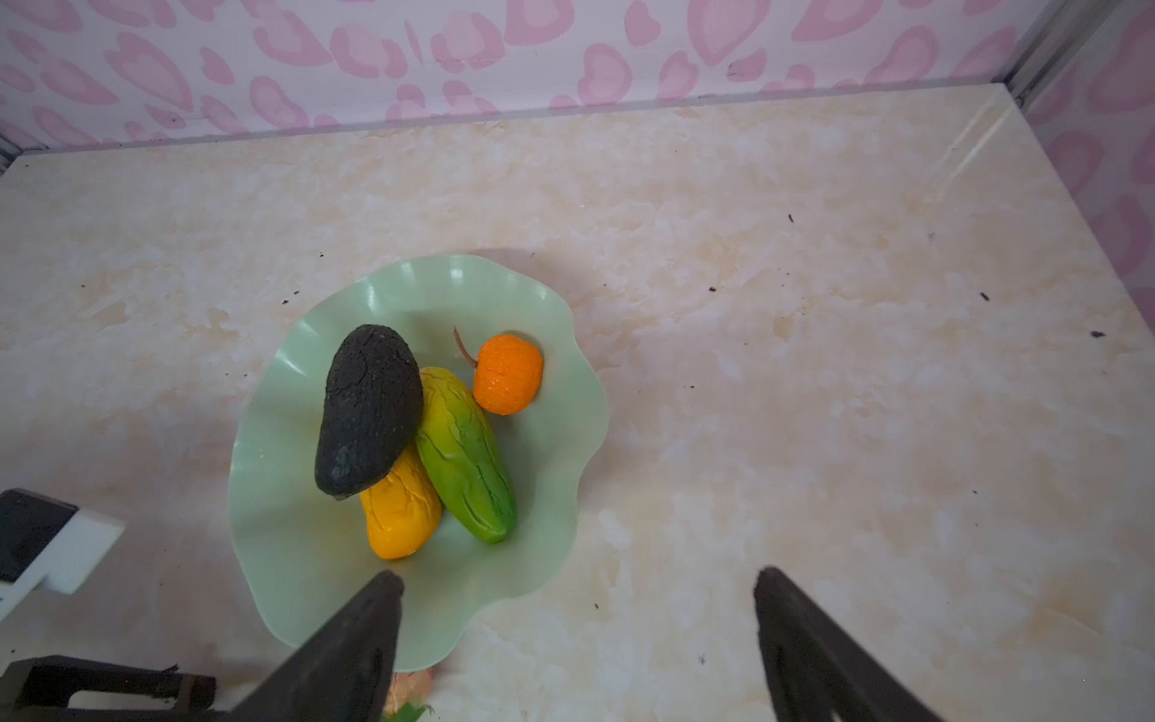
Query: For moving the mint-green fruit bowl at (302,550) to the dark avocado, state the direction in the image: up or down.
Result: up
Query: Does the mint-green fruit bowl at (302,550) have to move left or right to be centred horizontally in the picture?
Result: right
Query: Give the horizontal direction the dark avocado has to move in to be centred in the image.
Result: right
